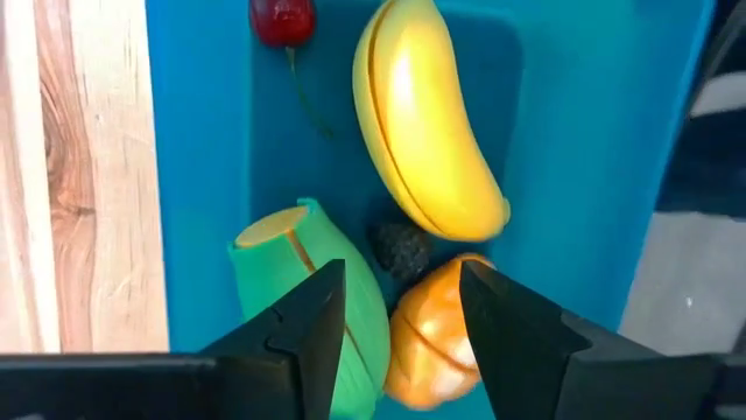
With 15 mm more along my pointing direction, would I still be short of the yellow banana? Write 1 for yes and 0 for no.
1
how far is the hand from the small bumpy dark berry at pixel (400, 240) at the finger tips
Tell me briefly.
Something like 47 mm.
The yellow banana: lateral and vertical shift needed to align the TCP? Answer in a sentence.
Move 5 mm right and 33 mm up.
